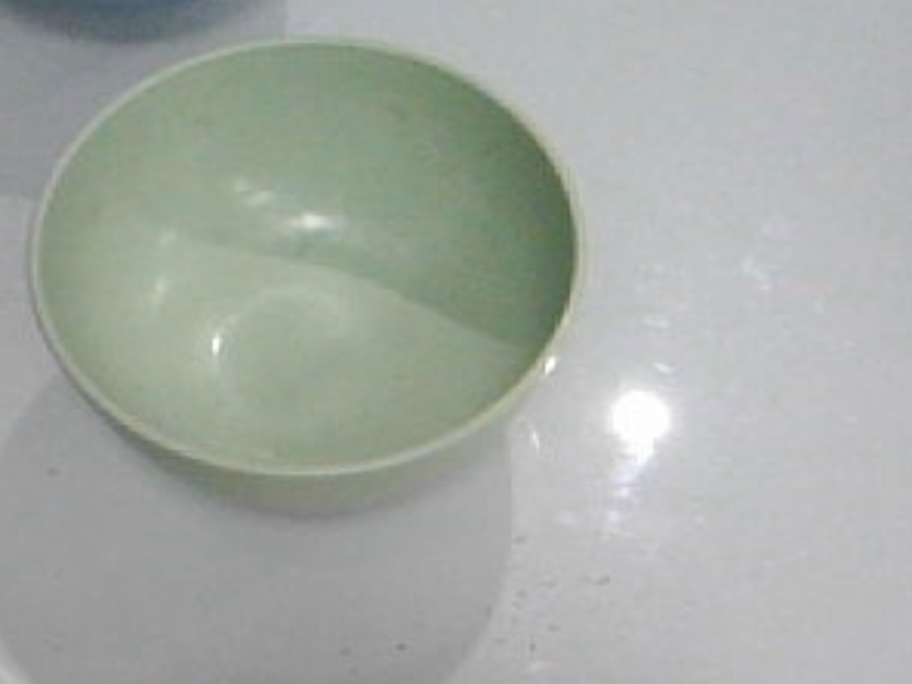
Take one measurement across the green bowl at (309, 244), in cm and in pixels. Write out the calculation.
Real span ≈ 12.7 cm
Edge pixels: (41, 208), (564, 312)
Apparent span = √((564 − 41)² + (312 − 208)²) = 533 px
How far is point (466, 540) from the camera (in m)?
0.387
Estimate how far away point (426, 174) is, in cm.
40.8
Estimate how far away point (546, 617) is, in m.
0.376
